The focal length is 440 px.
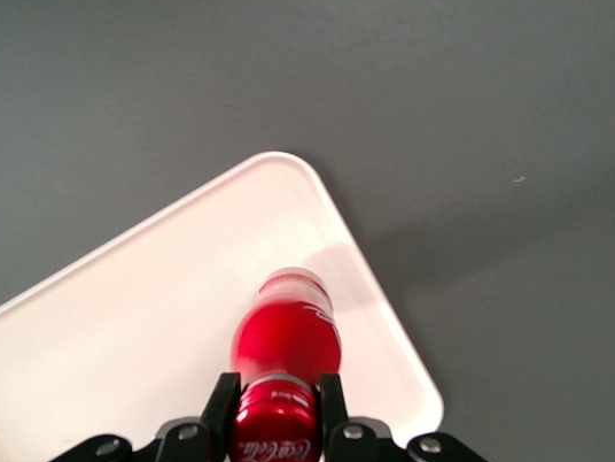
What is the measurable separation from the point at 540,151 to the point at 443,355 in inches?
6.90

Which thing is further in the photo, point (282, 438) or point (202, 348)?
point (202, 348)

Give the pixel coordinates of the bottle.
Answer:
(282, 338)

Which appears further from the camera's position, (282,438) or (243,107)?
(243,107)

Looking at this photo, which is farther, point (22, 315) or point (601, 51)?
point (22, 315)

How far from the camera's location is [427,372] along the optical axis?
36.4 cm

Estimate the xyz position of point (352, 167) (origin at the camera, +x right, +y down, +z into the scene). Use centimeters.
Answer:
(3.4, -4.7, 33.3)

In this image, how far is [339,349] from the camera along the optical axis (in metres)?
0.187

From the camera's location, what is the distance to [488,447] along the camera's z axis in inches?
14.80

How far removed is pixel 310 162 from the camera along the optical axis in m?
0.333

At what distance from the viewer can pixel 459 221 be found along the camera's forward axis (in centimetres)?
33.9

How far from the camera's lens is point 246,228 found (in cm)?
34.1

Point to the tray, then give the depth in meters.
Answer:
[102, 336], 0.362 meters

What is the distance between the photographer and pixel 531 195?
0.334m

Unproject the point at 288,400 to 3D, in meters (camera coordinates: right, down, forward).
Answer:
(-0.005, 0.048, 0.123)

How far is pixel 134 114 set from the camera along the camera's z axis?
32.8cm

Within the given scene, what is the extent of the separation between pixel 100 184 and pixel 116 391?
176 millimetres

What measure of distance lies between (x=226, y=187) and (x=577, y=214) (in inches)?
10.52
